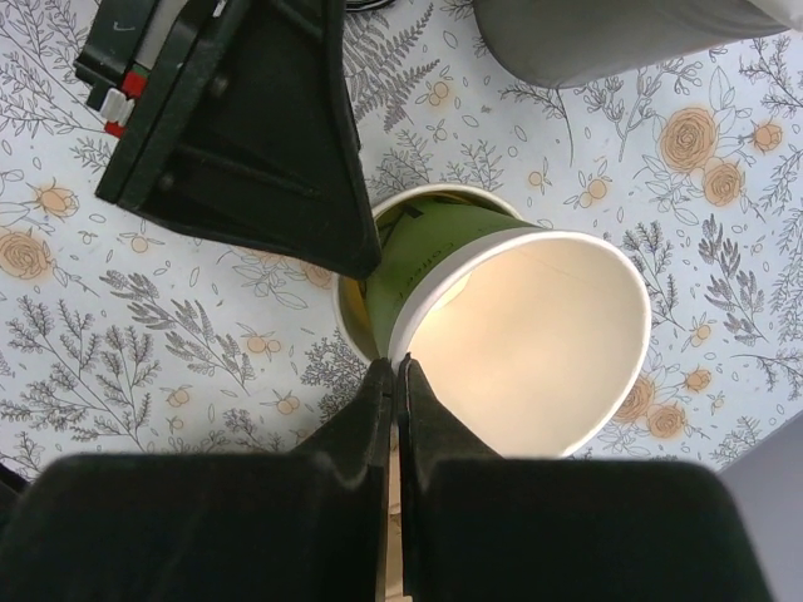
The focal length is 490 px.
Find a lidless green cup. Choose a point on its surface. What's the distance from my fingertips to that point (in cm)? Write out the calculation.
Where the fingertips would meet: at (397, 370), depth ≈ 14.9 cm
Lidless green cup: at (522, 319), depth ≈ 19.4 cm
Forward = object depth - fingertip depth = 19.4 - 14.9 = 4.5 cm
Right of the fingertips ≈ 4.9 cm
Down from the fingertips ≈ -1.4 cm
Straight-line distance = √(forward² + right² + down²) = √(4.5² + 4.9² + (-1.4)²) = 6.8 cm
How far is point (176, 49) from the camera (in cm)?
10.1
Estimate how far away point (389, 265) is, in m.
0.169
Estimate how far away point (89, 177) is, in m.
0.271
